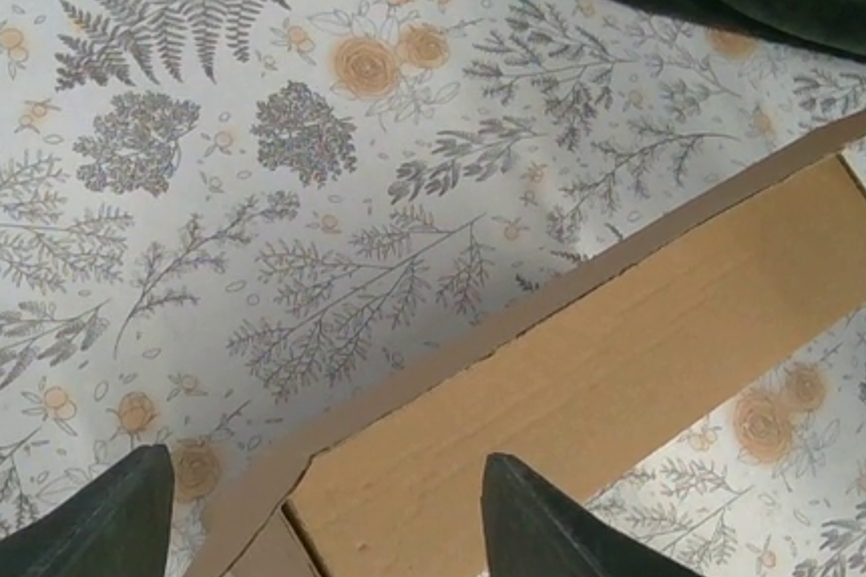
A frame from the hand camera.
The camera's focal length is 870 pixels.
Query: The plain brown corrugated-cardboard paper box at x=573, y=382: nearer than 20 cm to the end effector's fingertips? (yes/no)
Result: Yes.
